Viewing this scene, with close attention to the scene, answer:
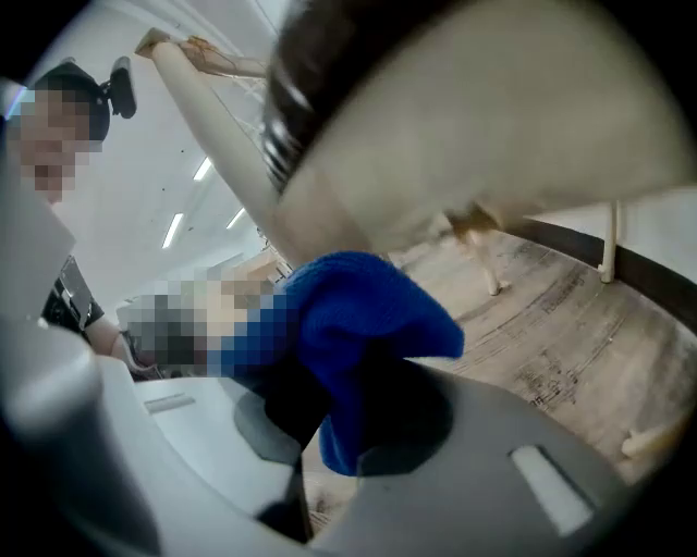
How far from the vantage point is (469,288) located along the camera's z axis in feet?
1.446

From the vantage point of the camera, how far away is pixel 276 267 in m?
2.550

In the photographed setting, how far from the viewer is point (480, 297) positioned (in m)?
0.388

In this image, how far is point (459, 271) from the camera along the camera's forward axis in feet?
1.753

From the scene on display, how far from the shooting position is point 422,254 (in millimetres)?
830

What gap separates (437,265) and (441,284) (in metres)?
0.138

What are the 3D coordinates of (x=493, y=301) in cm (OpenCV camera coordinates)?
(38.1, 7.2, 34.7)

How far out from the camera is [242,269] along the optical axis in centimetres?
182.1

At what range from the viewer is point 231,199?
4.291 m

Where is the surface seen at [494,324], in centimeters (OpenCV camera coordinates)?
(34.3, 11.8, 30.3)

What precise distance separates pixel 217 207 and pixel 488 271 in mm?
6050

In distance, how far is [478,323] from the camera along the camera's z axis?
338mm

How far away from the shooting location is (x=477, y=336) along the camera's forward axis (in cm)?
31.5

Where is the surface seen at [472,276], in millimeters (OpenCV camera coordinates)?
(406, 7, 469)
